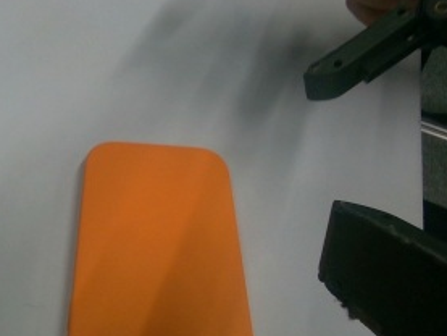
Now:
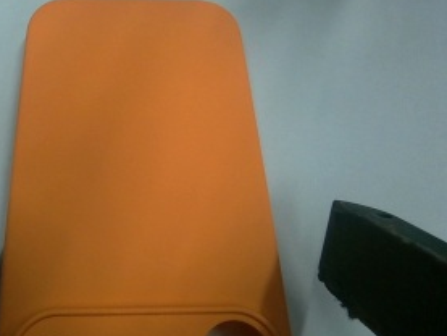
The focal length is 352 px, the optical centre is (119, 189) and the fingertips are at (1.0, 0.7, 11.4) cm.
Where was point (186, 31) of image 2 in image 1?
[191, 166]
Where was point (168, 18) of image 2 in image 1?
[180, 156]
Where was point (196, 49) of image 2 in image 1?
[198, 179]
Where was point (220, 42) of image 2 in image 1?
[214, 176]
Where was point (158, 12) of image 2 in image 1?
[173, 151]
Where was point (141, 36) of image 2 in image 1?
[161, 167]
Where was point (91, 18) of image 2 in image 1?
[128, 152]
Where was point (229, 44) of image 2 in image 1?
[220, 177]
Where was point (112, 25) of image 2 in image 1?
[142, 158]
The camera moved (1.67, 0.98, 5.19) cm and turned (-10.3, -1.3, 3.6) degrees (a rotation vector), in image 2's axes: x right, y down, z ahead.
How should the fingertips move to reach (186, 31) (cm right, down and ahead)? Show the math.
Same point in image 1: (191, 166)
Lens distortion: small
Without the rotation = (191, 166) rotated by (10.3, 1.3, -3.6) degrees = (198, 96)
Disparity in y = 96 - 31 = 65 px
Pixels from centre = 96 - 189 = -93 px
Depth = (focal length * move down - pixels from centre * move ahead) / disparity = (352 * 0.98 - (-93) * 5.19) / 65 = (344.96 - (-482.67)) / 65 = 827.63 / 65 = 12.7 cm
Right of the camera = (x - centre x) * depth / focal length = (186 - 119) * 12.7 / 352 = 2.4 cm
Down from the camera = (y - centre y) * depth / focal length = (31 - 189) * 12.7 / 352 = -5.7 cm
Offset = (right, down, depth) - fingertips = (2.4, -5.7, 12.7) - (1.0, 0.7, 11.4) = (1.4, -6.4, 1.3) cm
Would the fingertips close on that exact spot? no
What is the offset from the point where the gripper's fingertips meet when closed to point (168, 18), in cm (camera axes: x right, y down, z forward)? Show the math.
Same point in image 1: (180, 156)
Lens distortion: small
Without the rotation = (180, 156) rotated by (10.3, 1.3, -3.6) degrees = (186, 86)
Disparity in y = 86 - 18 = 68 px
Pixels from centre = 86 - 189 = -103 px
Depth = (focal length * move down - pixels from centre * move ahead) / disparity = (352 * 0.98 - (-103) * 5.19) / 68 = (344.96 - (-534.57)) / 68 = 879.53 / 68 = 12.9 cm
Right of the camera = (x - centre x) * depth / focal length = (168 - 119) * 12.9 / 352 = 1.8 cm
Down from the camera = (y - centre y) * depth / focal length = (18 - 189) * 12.9 / 352 = -6.3 cm
Offset = (right, down, depth) - fingertips = (1.8, -6.3, 12.9) - (1.0, 0.7, 11.4) = (0.8, -7.0, 1.5) cm
Would the fingertips close on that exact spot? no
